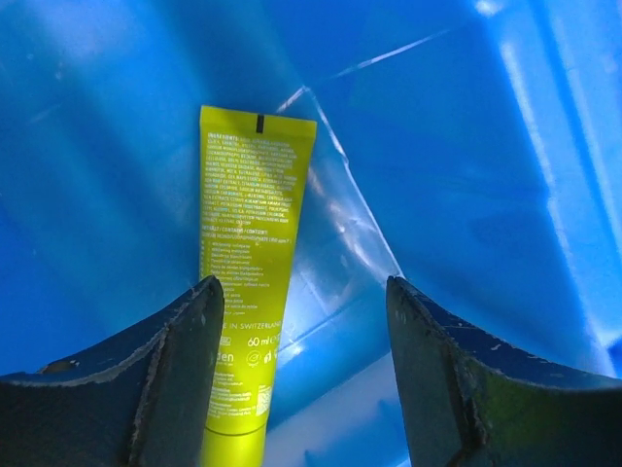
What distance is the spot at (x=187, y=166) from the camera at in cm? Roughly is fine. 17 cm
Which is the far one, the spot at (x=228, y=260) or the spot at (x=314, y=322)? the spot at (x=314, y=322)
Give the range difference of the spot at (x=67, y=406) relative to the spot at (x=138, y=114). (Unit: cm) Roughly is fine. -11 cm
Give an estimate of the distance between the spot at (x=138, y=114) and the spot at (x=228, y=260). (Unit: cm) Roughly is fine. 7 cm
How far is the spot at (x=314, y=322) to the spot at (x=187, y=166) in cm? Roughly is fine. 9 cm
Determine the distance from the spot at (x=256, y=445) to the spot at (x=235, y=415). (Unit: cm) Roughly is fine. 2 cm
